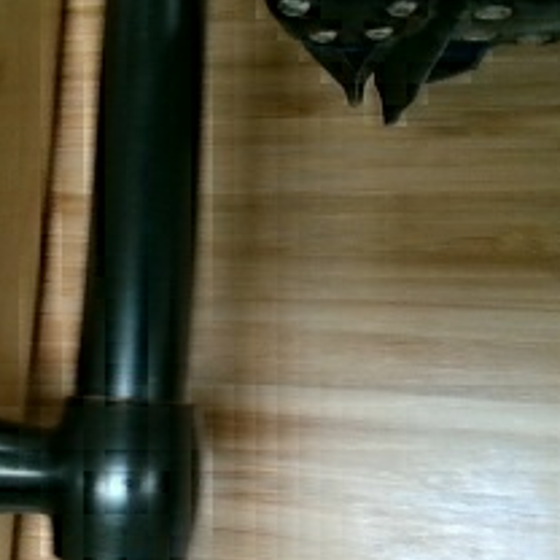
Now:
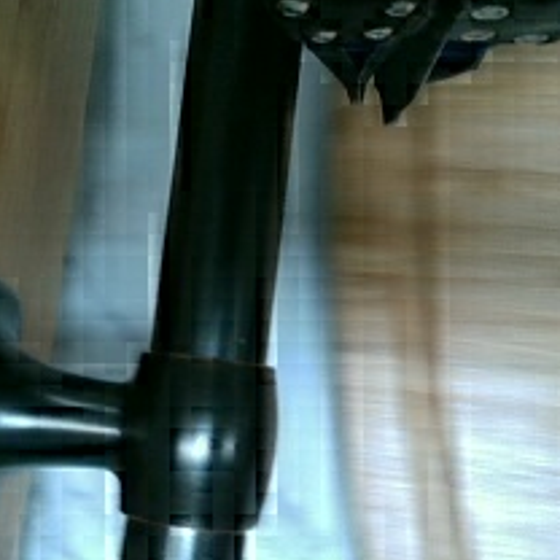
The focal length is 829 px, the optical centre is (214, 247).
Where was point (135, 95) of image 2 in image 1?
out of view
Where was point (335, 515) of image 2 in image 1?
out of view
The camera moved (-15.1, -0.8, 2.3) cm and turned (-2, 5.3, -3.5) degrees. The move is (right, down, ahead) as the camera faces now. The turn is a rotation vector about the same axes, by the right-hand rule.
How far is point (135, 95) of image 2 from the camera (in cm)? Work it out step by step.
Same point in image 1: out of view, so can't triangulate
Estimated depth ≈ 23.9 cm
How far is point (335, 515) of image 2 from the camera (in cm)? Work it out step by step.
Same point in image 1: out of view, so can't triangulate
Estimated depth ≈ 22.3 cm
